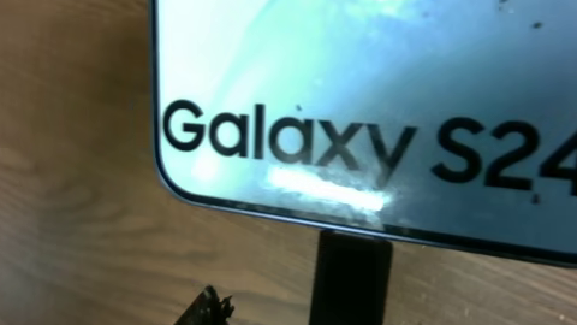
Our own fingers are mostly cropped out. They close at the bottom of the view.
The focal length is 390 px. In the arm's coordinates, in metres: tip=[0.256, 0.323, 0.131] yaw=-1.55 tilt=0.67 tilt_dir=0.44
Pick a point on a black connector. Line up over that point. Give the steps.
Black connector: at (354, 299)
Where the gripper would land: (358, 272)
Offset right in the picture ≈ 0.020 m
Offset up in the picture ≈ 0.007 m (measured in the arm's xy plane; from this camera angle, the point appears below the landing spot)
Picture right, in the arm's axes = (cos(yaw), sin(yaw)) = (cos(-1.55), sin(-1.55)) = (0.021, -1.000)
Picture up, in the arm's axes = (-sin(yaw), cos(yaw)) = (1.000, 0.021)
Move = offset right × picture right + offset up × picture up = 0.020 × (0.021, -1.000) + 0.007 × (1.000, 0.021) = (0.007, -0.020) m
Goal = tip + move = (0.256, 0.323) + (0.007, -0.020) = (0.263, 0.303) m
Distance to move = √(0.007² + (-0.020)²) = 0.021 m
Lined up before moving (within 0.02 m)? 0.021 ≥ 0.02, so no
